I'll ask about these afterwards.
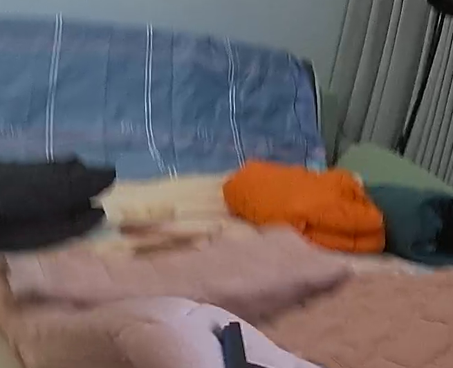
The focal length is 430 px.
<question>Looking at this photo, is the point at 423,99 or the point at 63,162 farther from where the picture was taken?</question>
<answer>the point at 423,99</answer>
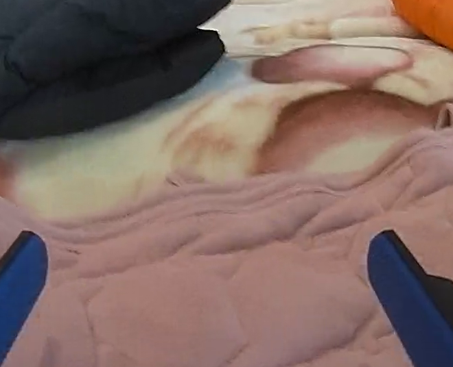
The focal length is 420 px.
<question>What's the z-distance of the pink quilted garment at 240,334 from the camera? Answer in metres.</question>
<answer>roughly 0.18 meters</answer>
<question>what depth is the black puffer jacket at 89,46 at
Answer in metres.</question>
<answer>roughly 0.29 meters</answer>
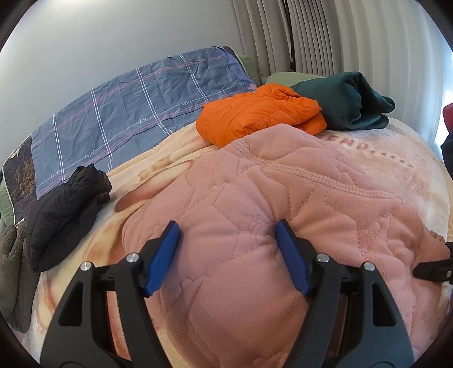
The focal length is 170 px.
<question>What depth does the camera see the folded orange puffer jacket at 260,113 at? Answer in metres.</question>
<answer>roughly 0.29 meters</answer>
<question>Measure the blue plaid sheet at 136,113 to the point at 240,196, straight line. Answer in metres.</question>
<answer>roughly 0.93 meters</answer>
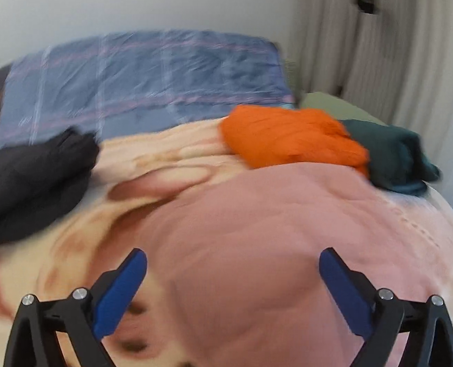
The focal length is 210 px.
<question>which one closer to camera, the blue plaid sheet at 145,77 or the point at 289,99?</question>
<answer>the blue plaid sheet at 145,77</answer>
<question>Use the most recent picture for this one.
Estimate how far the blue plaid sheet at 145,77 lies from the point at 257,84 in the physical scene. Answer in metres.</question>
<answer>roughly 0.57 meters</answer>
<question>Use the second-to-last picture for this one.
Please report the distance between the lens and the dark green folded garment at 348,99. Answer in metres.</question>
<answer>roughly 0.27 meters</answer>
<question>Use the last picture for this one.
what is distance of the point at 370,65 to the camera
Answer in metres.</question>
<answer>roughly 0.85 meters</answer>
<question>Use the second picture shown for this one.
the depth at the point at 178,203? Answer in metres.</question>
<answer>roughly 0.23 meters</answer>
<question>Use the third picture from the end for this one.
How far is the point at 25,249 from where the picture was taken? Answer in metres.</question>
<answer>roughly 0.11 meters</answer>
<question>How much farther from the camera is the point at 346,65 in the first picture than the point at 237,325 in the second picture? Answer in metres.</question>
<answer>1.76 meters</answer>
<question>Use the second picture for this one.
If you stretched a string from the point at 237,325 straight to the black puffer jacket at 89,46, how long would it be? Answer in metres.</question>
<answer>roughly 0.22 meters</answer>
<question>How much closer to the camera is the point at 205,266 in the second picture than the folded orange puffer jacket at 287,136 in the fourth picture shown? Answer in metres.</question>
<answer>0.14 meters</answer>
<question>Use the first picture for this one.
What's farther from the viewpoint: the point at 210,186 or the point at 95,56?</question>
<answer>the point at 95,56</answer>
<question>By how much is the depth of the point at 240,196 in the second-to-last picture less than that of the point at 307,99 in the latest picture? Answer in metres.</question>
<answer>1.03 meters</answer>
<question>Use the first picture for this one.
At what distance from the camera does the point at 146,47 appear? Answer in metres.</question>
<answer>roughly 1.39 meters</answer>
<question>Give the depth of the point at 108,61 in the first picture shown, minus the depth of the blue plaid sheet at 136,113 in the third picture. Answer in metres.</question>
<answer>0.50 meters</answer>
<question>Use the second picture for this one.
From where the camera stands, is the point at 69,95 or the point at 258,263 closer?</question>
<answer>the point at 258,263</answer>
